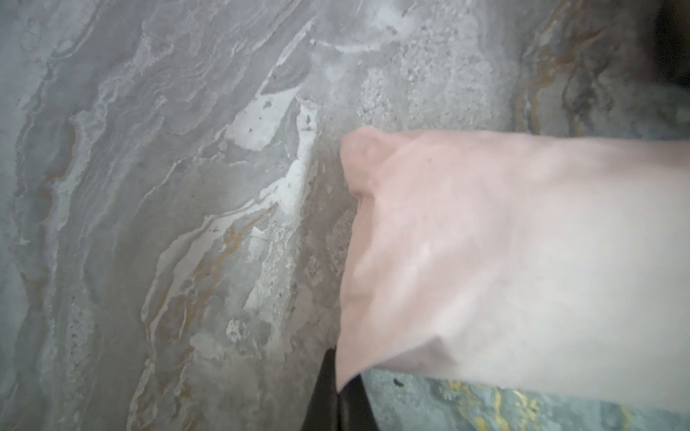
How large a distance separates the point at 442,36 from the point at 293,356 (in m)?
0.140

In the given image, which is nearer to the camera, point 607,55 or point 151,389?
point 607,55

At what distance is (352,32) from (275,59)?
0.036 metres

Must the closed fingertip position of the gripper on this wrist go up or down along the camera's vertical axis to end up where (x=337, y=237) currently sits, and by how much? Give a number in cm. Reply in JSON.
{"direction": "up", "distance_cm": 4.4}

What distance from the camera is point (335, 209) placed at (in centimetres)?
10.3

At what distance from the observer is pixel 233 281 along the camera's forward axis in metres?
0.108

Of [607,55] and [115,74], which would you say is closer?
[607,55]

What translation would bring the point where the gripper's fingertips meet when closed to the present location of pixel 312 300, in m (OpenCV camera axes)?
(-0.011, -0.019, 0.008)

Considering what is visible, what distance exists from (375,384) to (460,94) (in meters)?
0.115

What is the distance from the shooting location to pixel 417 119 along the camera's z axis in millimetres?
99

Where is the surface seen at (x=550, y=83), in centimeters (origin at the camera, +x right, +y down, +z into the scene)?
(8.2, -5.0, 9.3)

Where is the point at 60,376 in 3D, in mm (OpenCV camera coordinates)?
(-137, 72, 118)

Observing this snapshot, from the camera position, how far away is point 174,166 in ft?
0.372

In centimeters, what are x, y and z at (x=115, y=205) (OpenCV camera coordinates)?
(-10.8, -0.7, 11.7)

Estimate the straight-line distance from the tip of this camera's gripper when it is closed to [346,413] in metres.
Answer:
0.032

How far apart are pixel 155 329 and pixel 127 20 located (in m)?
0.141

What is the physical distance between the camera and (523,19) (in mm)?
95

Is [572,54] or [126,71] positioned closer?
[572,54]

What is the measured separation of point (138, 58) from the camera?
11.8 centimetres

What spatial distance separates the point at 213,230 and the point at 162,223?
26mm

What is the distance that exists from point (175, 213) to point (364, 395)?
0.106m

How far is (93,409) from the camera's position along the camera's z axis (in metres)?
0.115

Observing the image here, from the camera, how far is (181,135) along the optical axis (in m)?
0.113

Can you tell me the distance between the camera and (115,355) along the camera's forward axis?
115 millimetres

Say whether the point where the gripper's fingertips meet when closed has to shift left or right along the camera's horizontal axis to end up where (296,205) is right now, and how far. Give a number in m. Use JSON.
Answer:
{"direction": "left", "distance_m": 0.018}
